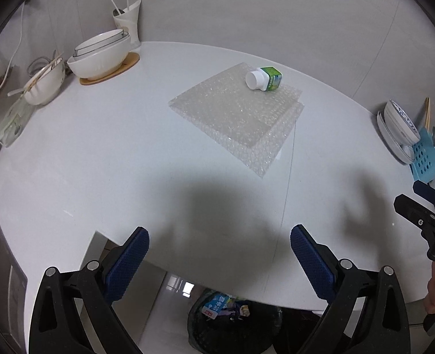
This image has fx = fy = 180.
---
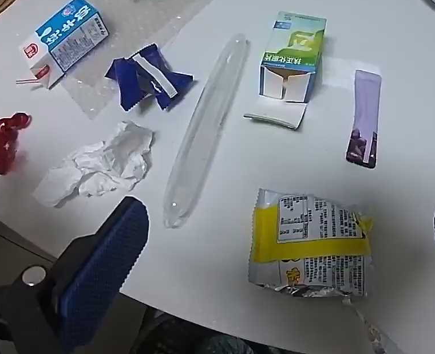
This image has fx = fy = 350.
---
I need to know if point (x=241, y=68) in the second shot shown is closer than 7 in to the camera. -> nope
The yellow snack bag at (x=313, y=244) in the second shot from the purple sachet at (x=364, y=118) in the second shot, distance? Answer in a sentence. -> Measured in 3D, the distance from the yellow snack bag at (x=313, y=244) in the second shot to the purple sachet at (x=364, y=118) in the second shot is 5 in.
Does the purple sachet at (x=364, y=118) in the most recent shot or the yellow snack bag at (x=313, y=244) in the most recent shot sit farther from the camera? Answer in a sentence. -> Given the purple sachet at (x=364, y=118) in the most recent shot and the yellow snack bag at (x=313, y=244) in the most recent shot, the farther one from the lens is the purple sachet.
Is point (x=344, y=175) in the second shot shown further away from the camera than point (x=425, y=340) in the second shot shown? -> yep
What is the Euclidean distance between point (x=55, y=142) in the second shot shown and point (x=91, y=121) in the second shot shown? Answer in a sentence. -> The actual distance between point (x=55, y=142) in the second shot shown and point (x=91, y=121) in the second shot shown is close to 2 in.
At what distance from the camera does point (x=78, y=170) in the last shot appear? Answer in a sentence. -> In camera coordinates, point (x=78, y=170) in the last shot has a depth of 13 in.
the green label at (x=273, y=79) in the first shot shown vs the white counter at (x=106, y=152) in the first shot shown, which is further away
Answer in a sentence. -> Of the green label at (x=273, y=79) in the first shot shown and the white counter at (x=106, y=152) in the first shot shown, the one with the larger depth is the green label.
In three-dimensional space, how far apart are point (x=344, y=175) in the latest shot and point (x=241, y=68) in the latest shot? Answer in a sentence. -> Measured in 3D, the distance from point (x=344, y=175) in the latest shot to point (x=241, y=68) in the latest shot is 6 in.
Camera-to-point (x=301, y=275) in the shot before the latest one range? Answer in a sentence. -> The distance between the camera and point (x=301, y=275) in the shot before the latest one comes out to 6 in.
